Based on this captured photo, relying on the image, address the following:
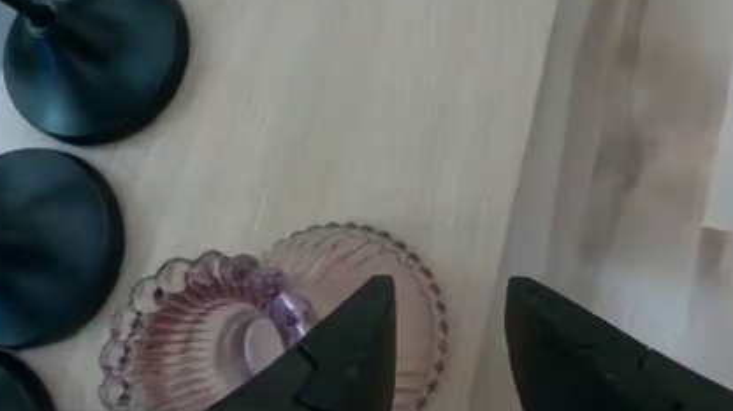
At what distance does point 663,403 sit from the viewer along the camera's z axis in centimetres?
5.9

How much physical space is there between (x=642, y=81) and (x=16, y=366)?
249 mm

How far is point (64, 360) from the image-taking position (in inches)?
7.75

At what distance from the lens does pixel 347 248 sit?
7.10 inches

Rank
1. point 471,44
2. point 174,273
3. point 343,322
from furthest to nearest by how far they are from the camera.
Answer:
point 471,44 > point 174,273 > point 343,322

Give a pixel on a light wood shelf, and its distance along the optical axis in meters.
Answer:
(359, 72), 0.195 meters

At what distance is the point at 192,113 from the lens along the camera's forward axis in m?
0.204

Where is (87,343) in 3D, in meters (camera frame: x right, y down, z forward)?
(-0.093, 0.046, 0.196)

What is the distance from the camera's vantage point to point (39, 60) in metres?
0.196

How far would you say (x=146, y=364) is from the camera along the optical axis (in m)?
0.137

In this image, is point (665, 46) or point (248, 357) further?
point (665, 46)

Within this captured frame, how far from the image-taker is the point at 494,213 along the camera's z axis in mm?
178

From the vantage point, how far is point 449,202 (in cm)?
18.1

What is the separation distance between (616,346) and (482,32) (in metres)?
0.138

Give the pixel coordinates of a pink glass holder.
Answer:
[229,339]

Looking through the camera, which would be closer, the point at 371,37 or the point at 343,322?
the point at 343,322

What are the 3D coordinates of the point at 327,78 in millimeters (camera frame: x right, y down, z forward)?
(-13, -44, 197)

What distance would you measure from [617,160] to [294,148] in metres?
0.124
